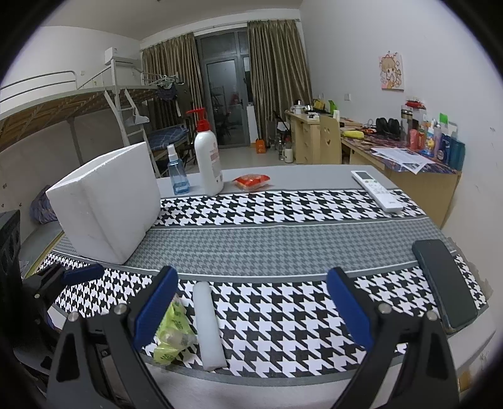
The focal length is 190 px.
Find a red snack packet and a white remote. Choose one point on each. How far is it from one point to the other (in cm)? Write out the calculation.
Red snack packet: at (251, 182), depth ≈ 42.4 cm
White remote: at (376, 190), depth ≈ 34.5 cm
Difference in the image plane ≈ 26.4 cm
Depth difference = 42.4 - 34.5 = 7.9 cm
Distance = sqrt(difference in the image plane^2 + depth difference^2) = sqrt(26.4^2 + 7.9^2) = 27.6 cm
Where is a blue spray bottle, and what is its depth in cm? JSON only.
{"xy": [178, 176], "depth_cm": 44.9}
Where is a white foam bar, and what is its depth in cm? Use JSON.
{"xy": [207, 324], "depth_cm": 17.3}
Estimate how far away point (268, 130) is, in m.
3.33
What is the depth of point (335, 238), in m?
0.28
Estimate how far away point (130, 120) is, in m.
1.69
